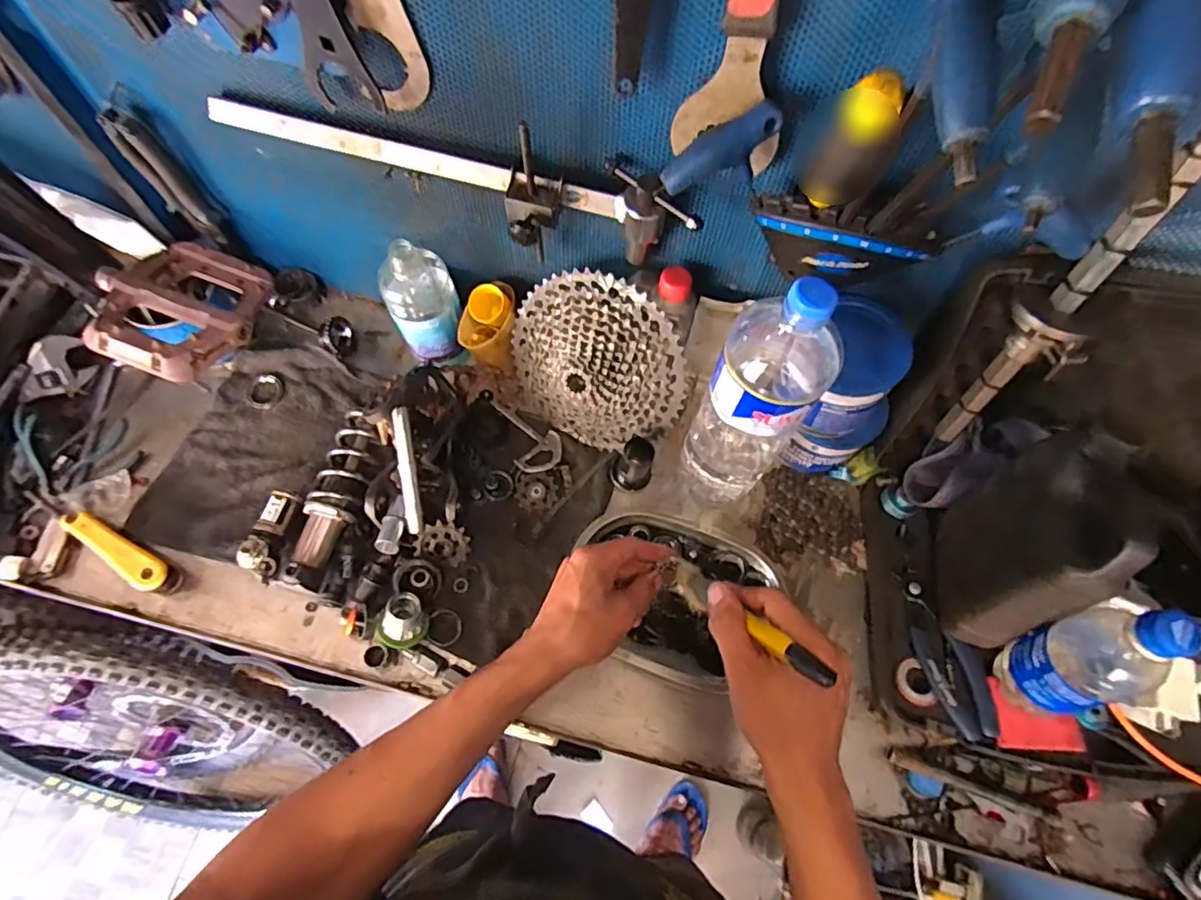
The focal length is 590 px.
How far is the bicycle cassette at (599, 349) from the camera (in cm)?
60.4
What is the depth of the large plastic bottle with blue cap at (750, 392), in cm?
53.2
